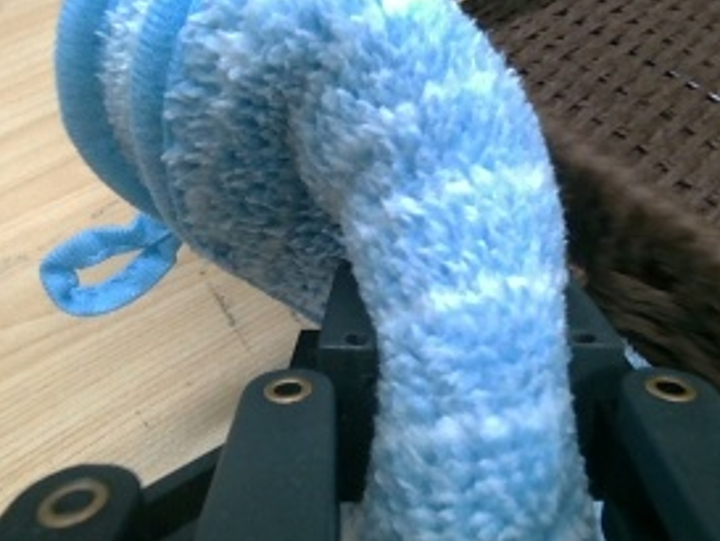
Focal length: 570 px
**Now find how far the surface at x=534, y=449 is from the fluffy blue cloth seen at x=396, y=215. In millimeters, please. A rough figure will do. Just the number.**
33

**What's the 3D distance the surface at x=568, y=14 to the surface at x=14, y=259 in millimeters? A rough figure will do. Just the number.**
293

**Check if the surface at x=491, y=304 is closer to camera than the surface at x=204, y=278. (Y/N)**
Y

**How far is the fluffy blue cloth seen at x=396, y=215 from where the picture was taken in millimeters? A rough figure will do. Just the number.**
73

